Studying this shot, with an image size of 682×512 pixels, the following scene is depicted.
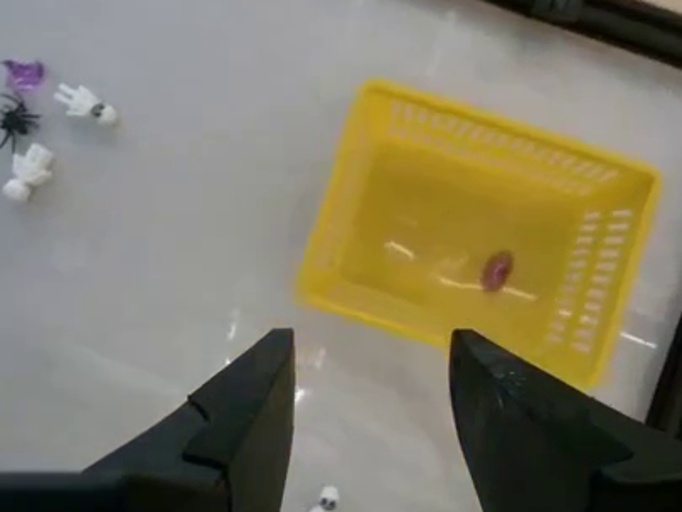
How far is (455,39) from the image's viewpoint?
1.065 feet

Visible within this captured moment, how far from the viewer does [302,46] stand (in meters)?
0.324

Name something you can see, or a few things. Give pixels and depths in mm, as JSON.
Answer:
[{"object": "tiny white skeleton", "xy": [324, 511], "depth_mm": 311}]

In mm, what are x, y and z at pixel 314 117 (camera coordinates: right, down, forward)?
(-16, -81, 322)

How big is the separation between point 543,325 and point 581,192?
7.6 cm

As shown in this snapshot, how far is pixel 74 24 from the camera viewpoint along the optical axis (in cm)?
32.4

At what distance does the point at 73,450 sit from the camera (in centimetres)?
31.4

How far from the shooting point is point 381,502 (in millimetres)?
314

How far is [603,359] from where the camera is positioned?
0.848 feet

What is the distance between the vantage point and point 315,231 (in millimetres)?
263

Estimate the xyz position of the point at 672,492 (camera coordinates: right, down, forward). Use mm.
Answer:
(30, 22, 50)

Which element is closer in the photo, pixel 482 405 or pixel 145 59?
pixel 482 405

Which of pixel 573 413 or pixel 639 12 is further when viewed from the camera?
pixel 639 12

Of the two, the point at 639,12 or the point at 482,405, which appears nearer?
the point at 482,405

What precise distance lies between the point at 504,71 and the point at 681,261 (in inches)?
5.94

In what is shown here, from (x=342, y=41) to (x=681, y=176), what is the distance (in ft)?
0.697

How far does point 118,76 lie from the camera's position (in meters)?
0.323

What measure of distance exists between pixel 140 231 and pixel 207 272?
0.152 feet
